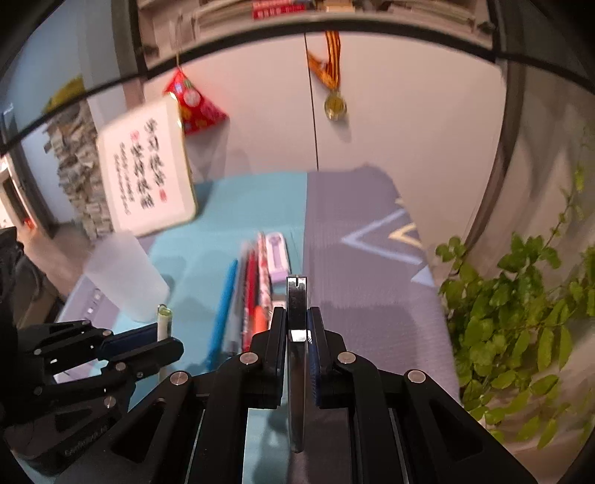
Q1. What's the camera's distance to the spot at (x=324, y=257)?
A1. 27.4 cm

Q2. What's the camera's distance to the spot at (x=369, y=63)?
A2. 36.8 cm

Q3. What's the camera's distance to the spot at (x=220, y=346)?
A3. 20.5 cm

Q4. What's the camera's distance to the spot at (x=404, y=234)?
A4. 28.5 cm

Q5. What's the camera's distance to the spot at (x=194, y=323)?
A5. 22.7 cm

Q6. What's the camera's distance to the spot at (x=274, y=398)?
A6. 6.4 cm

